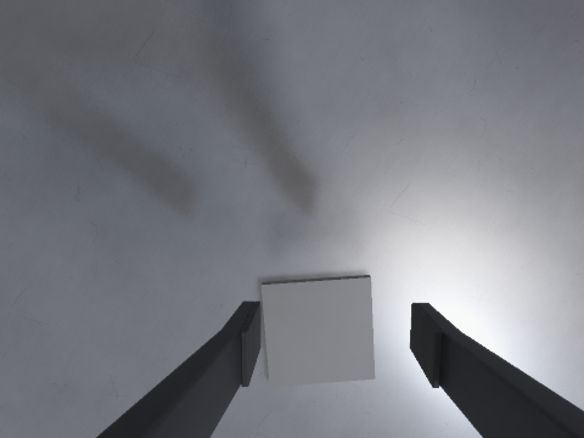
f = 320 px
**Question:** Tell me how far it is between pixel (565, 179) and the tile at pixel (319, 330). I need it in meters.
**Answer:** 0.178

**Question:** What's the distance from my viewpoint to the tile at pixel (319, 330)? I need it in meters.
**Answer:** 0.201

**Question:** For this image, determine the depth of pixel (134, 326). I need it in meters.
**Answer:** 0.210

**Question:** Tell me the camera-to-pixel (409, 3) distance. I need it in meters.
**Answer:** 0.180

